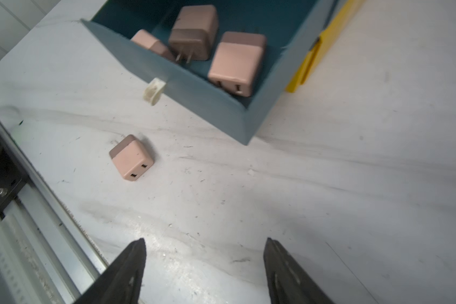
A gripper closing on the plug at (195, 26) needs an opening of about 1.7 in.
